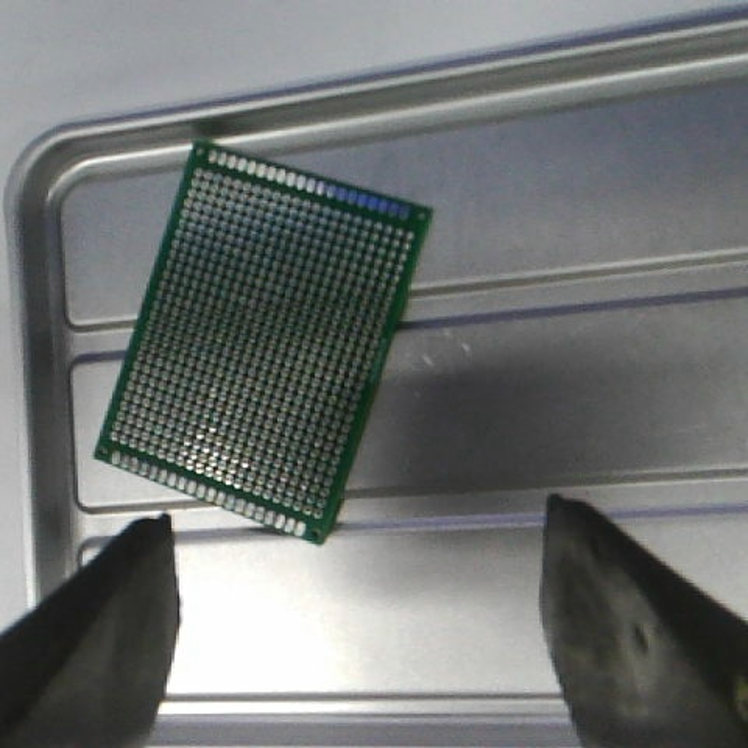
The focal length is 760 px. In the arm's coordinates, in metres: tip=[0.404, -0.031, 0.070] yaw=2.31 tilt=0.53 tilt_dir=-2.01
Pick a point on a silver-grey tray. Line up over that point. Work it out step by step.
Silver-grey tray: at (624, 334)
Spot straight below the gripper: (408, 531)
Offset right in the picture ≈ 0.046 m
Offset up in the picture ≈ 0.040 m
Picture right, in the arm's axes = (cos(yaw), sin(yaw)) = (cos(2.31), sin(2.31)) = (-0.674, 0.739)
Picture up, in the arm's axes = (-sin(yaw), cos(yaw)) = (-0.739, -0.674)
Move = offset right * picture right + offset up * picture up = 0.046 * (-0.674, 0.739) + 0.040 * (-0.739, -0.674) = (-0.061, 0.007) m
Target = tip + move = (0.404, -0.031) + (-0.061, 0.007) = (0.343, -0.024) m
Distance to move = sqrt((-0.061)^2 + 0.007^2) = 0.061 m
Lined up already (within 0.02 m)? 0.061 >= 0.02, so no
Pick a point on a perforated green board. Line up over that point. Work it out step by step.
Perforated green board: at (278, 295)
Spot straight below the gripper: (408, 531)
Offset right in the picture ≈ -0.028 m
Offset up in the picture ≈ 0.054 m
Picture right, in the arm's axes = (cos(yaw), sin(yaw)) = (cos(2.31), sin(2.31)) = (-0.674, 0.739)
Picture up, in the arm's axes = (-sin(yaw), cos(yaw)) = (-0.739, -0.674)
Move = offset right * picture right + offset up * picture up = -0.028 * (-0.674, 0.739) + 0.054 * (-0.739, -0.674) = (-0.021, -0.057) m
Target = tip + move = (0.404, -0.031) + (-0.021, -0.057) = (0.383, -0.088) m
Distance to move = sqrt((-0.021)^2 + (-0.057)^2) = 0.061 m
Lined up already (within 0.02 m)? 0.061 >= 0.02, so no
